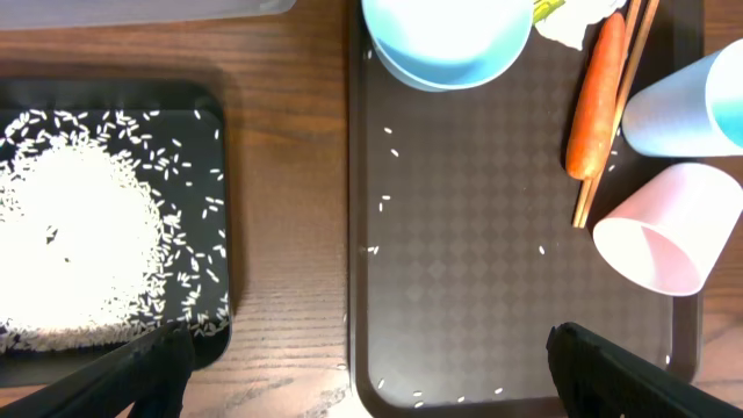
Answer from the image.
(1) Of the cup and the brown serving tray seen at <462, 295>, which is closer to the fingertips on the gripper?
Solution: brown serving tray
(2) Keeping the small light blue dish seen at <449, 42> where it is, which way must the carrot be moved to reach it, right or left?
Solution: left
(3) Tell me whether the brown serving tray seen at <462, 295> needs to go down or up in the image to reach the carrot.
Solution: up
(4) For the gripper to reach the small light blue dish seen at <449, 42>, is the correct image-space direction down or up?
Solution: up
